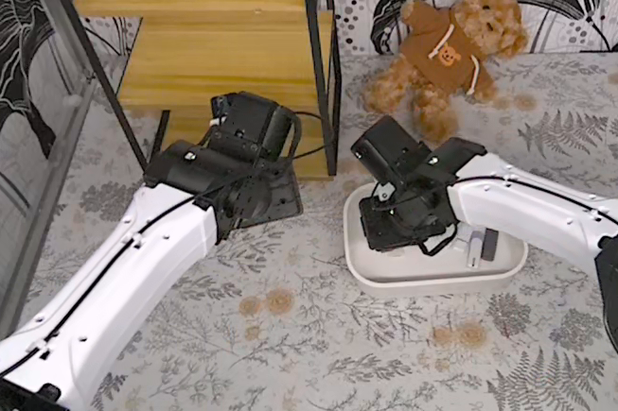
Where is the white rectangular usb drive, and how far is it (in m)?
(484, 365), 0.885 m
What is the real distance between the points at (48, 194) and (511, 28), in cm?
79.6
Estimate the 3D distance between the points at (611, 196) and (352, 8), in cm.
52.8
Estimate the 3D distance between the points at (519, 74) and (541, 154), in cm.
17.8
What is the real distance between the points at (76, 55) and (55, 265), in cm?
41.6
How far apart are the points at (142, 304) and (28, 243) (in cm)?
66.9
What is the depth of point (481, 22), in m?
1.100
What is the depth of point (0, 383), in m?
0.422
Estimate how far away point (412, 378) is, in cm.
88.1
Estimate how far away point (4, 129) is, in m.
1.028
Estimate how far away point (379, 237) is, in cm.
85.0
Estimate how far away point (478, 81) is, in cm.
115.0
